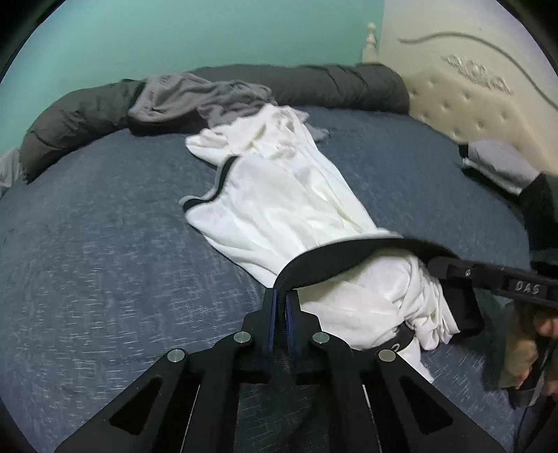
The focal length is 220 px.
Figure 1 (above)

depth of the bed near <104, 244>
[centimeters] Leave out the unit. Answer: 19.8
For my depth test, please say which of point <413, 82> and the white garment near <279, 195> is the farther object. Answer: point <413, 82>
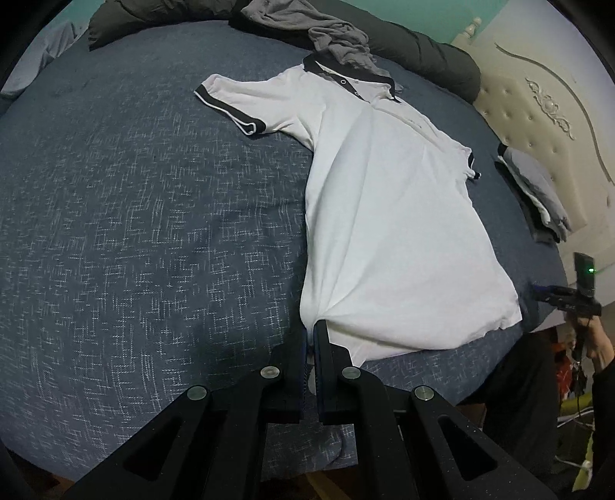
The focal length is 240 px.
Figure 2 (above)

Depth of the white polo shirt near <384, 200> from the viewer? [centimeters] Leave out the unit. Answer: 28.9
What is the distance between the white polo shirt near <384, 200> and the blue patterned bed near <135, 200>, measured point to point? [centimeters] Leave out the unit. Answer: 29.6
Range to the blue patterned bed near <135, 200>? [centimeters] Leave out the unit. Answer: 19.4
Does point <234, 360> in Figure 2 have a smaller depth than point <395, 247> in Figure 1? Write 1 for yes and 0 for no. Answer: 0
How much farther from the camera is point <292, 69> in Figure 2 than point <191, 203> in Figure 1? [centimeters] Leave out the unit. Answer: 13.0
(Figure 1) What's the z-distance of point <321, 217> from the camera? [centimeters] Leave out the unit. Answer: 21.1
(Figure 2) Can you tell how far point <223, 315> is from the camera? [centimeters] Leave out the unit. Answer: 19.1
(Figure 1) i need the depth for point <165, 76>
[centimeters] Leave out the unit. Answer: 48.7
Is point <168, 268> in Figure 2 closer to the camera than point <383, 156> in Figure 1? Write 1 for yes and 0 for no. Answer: 1
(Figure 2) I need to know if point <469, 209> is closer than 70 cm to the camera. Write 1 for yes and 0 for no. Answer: 1
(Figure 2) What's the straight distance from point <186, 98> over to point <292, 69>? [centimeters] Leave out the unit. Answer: 23.0
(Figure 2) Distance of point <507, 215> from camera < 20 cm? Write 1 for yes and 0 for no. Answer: 0
